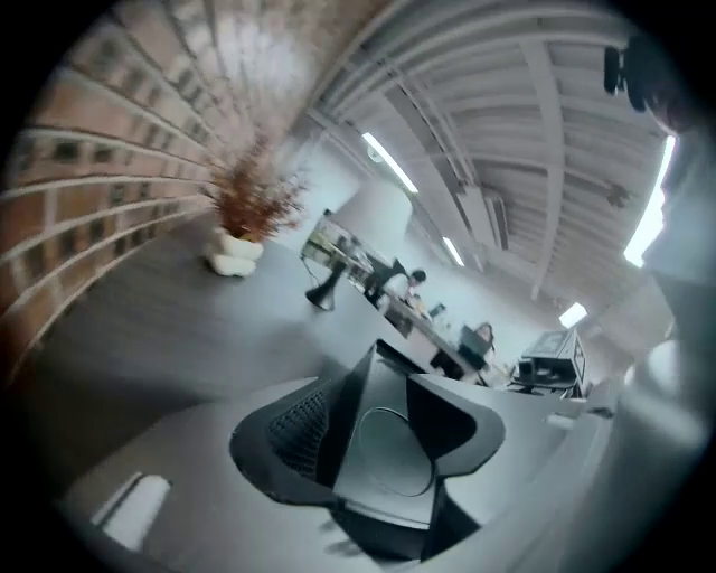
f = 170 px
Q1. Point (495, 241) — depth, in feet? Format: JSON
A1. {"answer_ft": 8.8}

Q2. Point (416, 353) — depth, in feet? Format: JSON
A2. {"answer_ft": 2.0}

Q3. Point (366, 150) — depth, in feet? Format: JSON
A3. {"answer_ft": 8.4}

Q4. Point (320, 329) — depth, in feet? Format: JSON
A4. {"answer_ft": 1.2}

